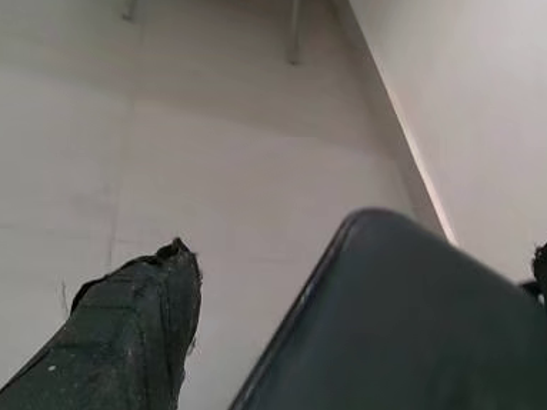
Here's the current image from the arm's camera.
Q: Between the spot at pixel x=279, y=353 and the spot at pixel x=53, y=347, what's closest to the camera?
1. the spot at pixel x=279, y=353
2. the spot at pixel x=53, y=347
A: 2
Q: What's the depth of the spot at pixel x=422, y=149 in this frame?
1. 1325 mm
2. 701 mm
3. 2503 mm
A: 1
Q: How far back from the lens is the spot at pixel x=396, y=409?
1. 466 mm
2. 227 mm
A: 1
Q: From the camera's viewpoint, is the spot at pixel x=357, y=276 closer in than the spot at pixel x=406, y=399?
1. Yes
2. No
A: 2
